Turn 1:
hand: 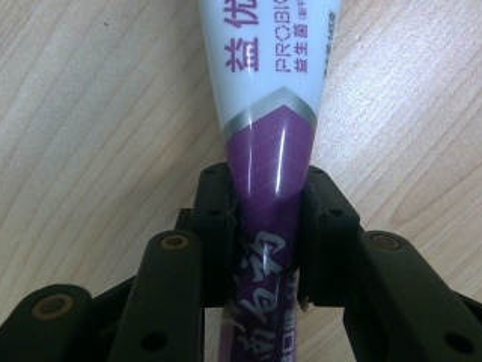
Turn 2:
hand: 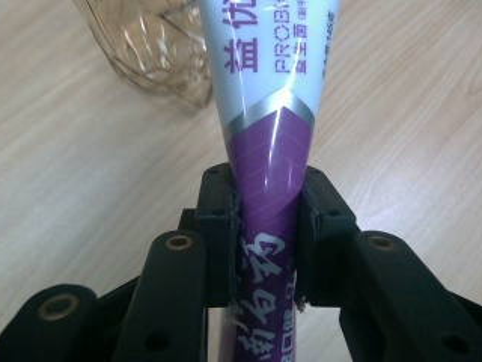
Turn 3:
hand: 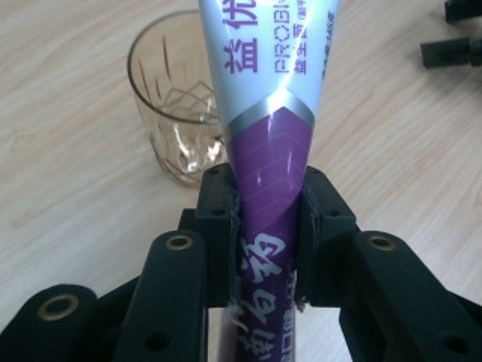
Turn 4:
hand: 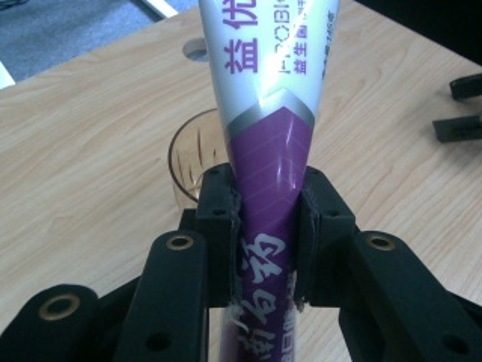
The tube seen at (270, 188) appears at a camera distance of 0.085 m.
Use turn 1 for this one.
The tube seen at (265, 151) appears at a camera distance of 0.081 m.
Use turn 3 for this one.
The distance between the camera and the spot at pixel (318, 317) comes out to 0.227 m.
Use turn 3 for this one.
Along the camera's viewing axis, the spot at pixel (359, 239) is 0.075 m out.
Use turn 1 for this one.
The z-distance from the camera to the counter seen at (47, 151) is 0.106 m.
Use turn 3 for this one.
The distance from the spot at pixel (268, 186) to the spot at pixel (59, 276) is 0.199 m.
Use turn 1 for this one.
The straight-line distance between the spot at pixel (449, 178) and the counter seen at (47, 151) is 0.137 m.
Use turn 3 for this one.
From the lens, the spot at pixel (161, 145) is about 0.202 m away.
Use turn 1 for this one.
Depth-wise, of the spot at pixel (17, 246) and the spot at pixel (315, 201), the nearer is the spot at pixel (315, 201).
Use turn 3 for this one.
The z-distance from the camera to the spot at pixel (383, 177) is 0.277 m.
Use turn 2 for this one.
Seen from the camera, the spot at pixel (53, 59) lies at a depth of 0.223 m.
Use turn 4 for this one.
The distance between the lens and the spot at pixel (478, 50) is 1.075 m.
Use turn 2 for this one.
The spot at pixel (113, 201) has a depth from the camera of 0.210 m.
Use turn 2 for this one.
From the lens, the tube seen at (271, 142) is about 0.083 m away.
